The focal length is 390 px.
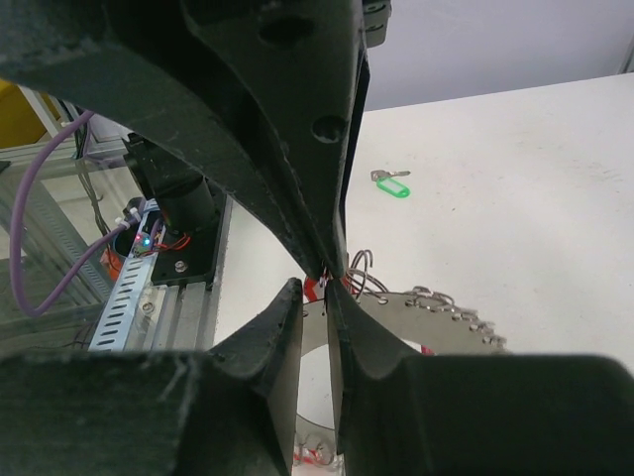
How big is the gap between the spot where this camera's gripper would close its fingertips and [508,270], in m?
0.299

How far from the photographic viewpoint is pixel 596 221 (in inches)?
16.22

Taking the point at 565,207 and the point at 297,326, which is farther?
the point at 565,207

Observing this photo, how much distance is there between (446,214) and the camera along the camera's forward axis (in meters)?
0.450

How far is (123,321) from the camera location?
397 mm

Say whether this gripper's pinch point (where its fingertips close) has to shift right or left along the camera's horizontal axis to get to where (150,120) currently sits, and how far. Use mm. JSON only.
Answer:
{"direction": "left", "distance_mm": 31}

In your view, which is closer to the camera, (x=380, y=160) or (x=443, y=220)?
(x=443, y=220)

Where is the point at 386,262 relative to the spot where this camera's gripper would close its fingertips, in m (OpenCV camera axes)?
(0.073, 0.005, 0.258)

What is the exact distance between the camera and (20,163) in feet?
2.288

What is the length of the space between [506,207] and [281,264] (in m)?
0.268

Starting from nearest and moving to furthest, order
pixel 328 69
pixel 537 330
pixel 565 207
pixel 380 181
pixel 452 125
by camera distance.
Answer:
pixel 328 69, pixel 537 330, pixel 565 207, pixel 380 181, pixel 452 125

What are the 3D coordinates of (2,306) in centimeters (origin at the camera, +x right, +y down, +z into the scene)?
(-64.5, 13.5, 77.8)

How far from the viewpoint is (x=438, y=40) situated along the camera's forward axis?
0.659 m

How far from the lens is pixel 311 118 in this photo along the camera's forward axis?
0.079 metres

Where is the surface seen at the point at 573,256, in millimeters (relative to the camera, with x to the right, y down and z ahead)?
(255, 16, 382)

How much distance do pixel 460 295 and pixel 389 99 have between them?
1.562 feet

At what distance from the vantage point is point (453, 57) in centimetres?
67.8

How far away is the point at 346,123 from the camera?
8.3 centimetres

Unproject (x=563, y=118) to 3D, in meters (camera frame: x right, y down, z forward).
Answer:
(0.369, -0.184, 0.576)

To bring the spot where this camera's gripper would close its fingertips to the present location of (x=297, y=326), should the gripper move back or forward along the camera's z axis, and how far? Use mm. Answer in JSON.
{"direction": "back", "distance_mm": 38}

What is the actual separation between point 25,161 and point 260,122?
810mm

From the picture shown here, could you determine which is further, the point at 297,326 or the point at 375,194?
the point at 375,194

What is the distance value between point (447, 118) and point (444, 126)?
1.07 inches

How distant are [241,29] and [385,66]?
2.311 ft

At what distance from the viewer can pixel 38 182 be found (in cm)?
76.3

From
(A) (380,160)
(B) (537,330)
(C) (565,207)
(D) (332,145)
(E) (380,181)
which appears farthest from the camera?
(A) (380,160)

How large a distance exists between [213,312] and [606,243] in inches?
16.00
